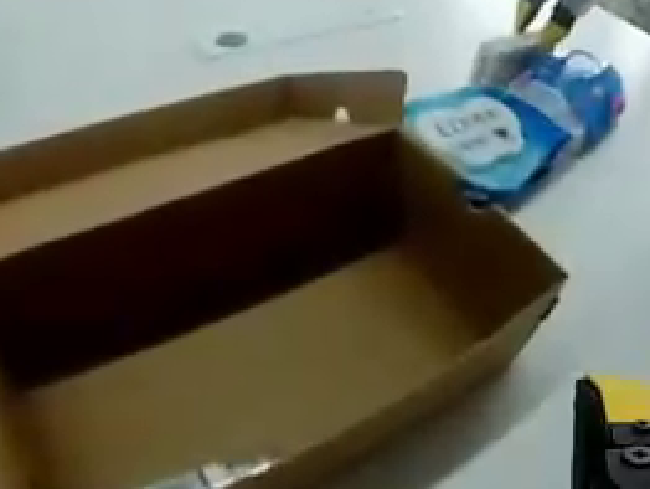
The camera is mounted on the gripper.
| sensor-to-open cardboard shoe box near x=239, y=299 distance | 34.4cm |
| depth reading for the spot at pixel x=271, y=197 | 31.6cm |
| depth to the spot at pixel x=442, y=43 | 63.1cm |
